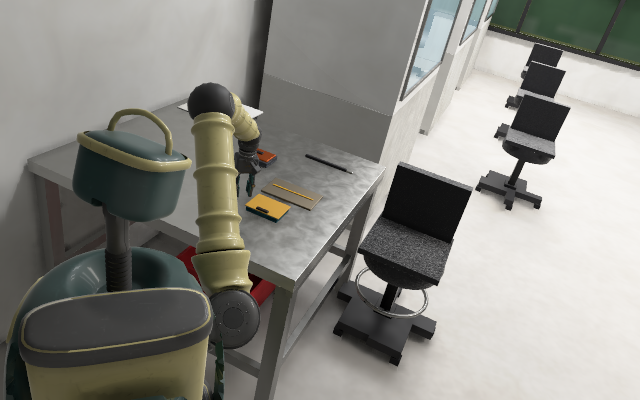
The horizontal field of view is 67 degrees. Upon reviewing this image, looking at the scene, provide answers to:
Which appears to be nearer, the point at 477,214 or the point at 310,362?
the point at 310,362

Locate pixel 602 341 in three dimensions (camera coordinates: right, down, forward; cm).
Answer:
(161.0, 80.6, 273.8)

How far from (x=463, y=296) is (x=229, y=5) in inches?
83.28

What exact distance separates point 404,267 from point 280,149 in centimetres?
78.2

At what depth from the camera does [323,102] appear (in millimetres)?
2883

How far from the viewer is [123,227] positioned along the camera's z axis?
825 millimetres

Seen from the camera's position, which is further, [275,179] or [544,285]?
[544,285]

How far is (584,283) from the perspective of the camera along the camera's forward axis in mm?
3204

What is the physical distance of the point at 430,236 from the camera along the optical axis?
2.35m

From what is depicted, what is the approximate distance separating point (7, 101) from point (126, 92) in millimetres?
559

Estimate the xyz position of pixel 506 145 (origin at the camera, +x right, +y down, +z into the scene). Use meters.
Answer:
(1.494, -0.436, 3.849)

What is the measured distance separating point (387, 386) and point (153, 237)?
1.52 metres

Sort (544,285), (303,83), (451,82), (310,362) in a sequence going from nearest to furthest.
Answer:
1. (310,362)
2. (303,83)
3. (544,285)
4. (451,82)

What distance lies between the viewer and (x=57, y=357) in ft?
2.12

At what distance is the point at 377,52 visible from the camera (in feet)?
8.63

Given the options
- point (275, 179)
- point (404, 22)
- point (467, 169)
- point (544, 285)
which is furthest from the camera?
point (467, 169)

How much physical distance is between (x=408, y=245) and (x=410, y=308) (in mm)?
574

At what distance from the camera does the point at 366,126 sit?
2836 mm

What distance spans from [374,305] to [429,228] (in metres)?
0.51

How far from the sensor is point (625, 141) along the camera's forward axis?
241.41 inches

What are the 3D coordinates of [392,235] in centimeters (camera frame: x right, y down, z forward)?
(34.6, 16.9, 229.2)

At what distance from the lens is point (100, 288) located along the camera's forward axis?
91.9 centimetres

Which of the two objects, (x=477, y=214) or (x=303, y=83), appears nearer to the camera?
(x=303, y=83)
